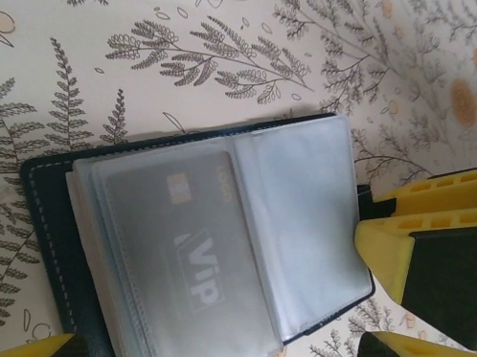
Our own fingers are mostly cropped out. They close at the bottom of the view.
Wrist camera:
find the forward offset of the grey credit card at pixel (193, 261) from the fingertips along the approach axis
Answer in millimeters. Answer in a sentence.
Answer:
Along the gripper's pointing direction, the grey credit card at pixel (193, 261) lies ahead of the fingertips by 51 mm.
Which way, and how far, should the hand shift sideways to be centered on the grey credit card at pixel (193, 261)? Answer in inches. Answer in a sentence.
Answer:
In the left-right direction, the grey credit card at pixel (193, 261) is displaced from the claw by 0.4 in to the left.
